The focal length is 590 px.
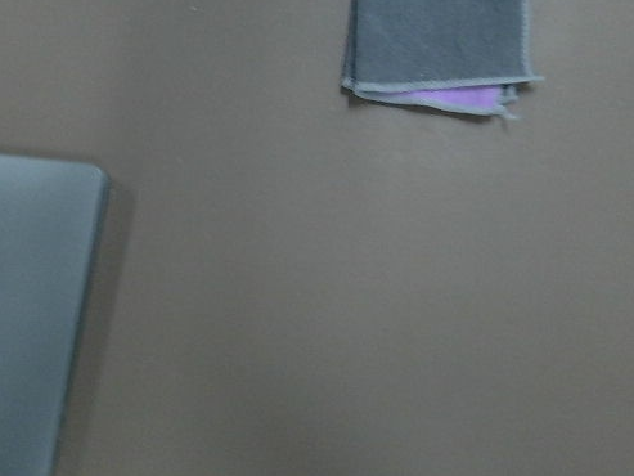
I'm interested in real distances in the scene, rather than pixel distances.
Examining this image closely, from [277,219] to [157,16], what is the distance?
0.573ft

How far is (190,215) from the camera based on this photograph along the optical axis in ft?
1.36

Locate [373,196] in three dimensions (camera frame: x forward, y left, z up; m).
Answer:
(0.414, -0.040, 0.029)

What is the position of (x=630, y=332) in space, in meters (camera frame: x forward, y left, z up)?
(0.400, -0.213, -0.064)

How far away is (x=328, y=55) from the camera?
0.43 meters

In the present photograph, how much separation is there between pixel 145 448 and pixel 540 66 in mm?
380

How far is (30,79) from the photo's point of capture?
0.43 m

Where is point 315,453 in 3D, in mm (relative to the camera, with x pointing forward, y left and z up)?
(394, 1, -141)

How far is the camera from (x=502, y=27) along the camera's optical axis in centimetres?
42.0

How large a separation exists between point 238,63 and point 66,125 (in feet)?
0.42

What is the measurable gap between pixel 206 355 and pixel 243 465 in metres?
0.07

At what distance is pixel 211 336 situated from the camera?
40.3 cm

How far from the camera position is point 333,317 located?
0.40m

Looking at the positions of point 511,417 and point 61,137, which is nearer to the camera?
point 511,417

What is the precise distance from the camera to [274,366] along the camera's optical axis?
401 millimetres

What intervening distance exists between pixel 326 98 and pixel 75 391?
26.2 centimetres

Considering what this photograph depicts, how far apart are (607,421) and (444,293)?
0.14 m

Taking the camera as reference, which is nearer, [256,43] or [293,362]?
[293,362]

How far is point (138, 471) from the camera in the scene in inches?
15.51

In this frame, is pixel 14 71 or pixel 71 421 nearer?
pixel 71 421

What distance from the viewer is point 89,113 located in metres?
0.42
